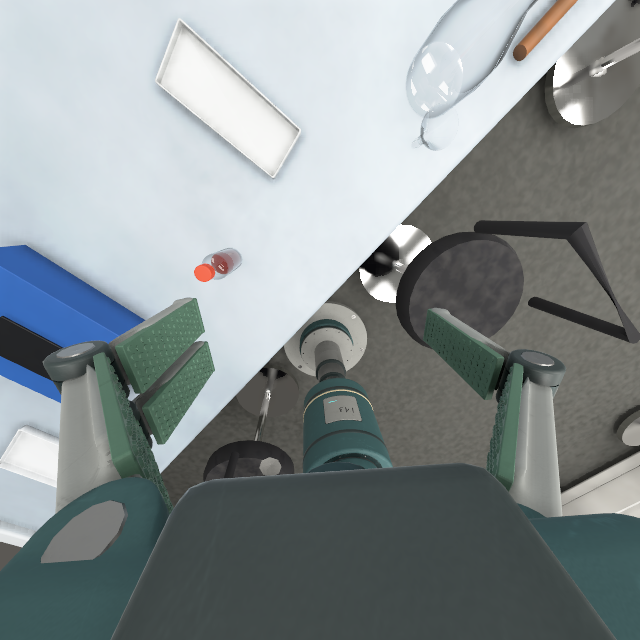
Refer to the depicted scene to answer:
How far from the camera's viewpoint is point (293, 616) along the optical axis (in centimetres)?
1.4

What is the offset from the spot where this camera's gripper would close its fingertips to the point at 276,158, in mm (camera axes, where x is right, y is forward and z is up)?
(-85, 290, 330)

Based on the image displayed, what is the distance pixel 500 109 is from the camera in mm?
458

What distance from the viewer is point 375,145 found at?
469 millimetres

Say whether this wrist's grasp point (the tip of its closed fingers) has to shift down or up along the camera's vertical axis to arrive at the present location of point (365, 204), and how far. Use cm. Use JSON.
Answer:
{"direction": "up", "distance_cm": 26.1}

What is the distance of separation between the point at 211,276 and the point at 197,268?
0.078 ft

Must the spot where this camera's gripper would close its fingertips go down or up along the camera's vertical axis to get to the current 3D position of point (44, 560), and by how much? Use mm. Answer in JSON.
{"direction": "down", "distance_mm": 28}

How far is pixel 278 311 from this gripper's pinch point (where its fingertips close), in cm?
43.5

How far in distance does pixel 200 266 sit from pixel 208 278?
0.022 m

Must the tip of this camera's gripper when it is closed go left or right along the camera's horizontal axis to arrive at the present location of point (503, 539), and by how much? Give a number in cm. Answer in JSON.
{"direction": "right", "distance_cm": 1.6}

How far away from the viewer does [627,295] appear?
1.603 meters

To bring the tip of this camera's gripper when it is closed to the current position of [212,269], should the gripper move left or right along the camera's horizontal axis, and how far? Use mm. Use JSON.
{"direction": "left", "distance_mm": 178}

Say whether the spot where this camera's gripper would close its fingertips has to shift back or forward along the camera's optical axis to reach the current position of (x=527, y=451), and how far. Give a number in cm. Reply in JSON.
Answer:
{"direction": "back", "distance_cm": 10.4}

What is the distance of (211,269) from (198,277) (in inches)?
0.97

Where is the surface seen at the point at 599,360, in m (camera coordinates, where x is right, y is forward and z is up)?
(2.178, 1.815, -0.316)

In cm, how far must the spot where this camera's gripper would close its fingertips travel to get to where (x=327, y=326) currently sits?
123.1

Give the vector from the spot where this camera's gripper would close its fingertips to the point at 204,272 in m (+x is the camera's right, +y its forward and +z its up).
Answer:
(-0.187, 0.206, 0.086)

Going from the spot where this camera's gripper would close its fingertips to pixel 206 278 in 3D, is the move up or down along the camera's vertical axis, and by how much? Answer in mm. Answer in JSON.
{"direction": "up", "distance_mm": 77}

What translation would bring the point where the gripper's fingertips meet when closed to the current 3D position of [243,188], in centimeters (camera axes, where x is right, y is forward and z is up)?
(-15.7, 30.9, 28.2)

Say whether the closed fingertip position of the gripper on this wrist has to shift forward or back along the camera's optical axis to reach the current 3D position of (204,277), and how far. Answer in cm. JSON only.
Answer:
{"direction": "forward", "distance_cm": 20.9}
